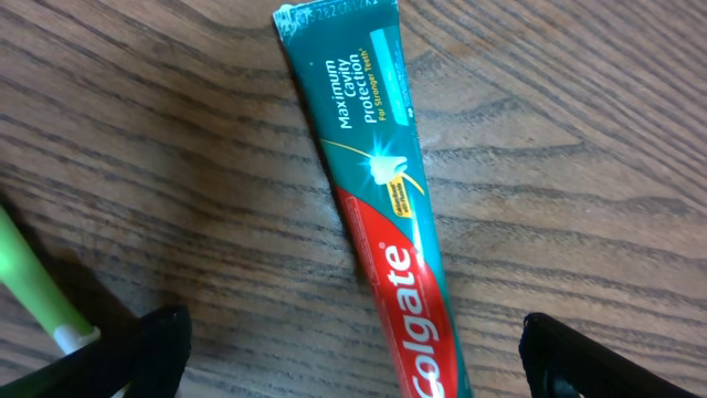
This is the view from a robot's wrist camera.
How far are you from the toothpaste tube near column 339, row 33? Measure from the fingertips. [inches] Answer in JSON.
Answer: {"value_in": 3.1}
